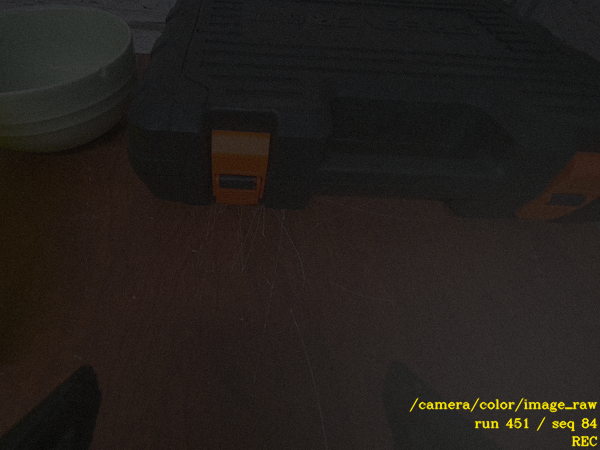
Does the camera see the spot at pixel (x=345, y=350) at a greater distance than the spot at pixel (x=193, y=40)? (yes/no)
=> no
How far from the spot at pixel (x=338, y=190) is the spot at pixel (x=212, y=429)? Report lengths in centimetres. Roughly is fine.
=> 15 centimeters
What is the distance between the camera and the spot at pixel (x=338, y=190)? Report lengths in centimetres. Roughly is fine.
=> 21 centimeters
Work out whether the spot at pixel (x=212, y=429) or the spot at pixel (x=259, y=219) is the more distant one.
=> the spot at pixel (x=259, y=219)
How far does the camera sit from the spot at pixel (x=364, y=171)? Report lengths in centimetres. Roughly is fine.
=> 20 centimeters
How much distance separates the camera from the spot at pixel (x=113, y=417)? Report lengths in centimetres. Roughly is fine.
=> 13 centimeters
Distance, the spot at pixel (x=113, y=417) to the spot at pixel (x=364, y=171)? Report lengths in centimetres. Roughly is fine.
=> 19 centimeters
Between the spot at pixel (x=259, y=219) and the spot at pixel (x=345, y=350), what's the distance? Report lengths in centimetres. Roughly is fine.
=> 10 centimeters
